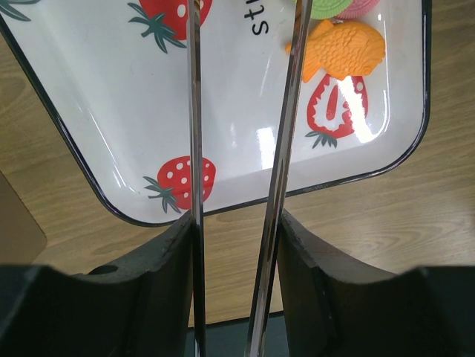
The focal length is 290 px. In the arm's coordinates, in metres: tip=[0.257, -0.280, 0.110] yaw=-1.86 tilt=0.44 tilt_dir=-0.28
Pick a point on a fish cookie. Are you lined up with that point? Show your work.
Fish cookie: at (345, 48)
Spot straight below the gripper: (237, 151)
Offset right in the picture ≈ 0.069 m
Offset up in the picture ≈ 0.077 m
Picture right, in the arm's axes = (cos(yaw), sin(yaw)) = (cos(-1.86), sin(-1.86)) = (-0.285, -0.958)
Picture up, in the arm's axes = (-sin(yaw), cos(yaw)) = (0.958, -0.285)
Move = offset right · picture right + offset up · picture up = 0.069 · (-0.285, -0.958) + 0.077 · (0.958, -0.285) = (0.054, -0.088) m
Target = tip + move = (0.257, -0.280) + (0.054, -0.088) = (0.311, -0.368) m
Distance to move = √(0.054² + (-0.088)²) = 0.103 m
Lined up (within 0.02 m)? 0.103 ≥ 0.02, so no
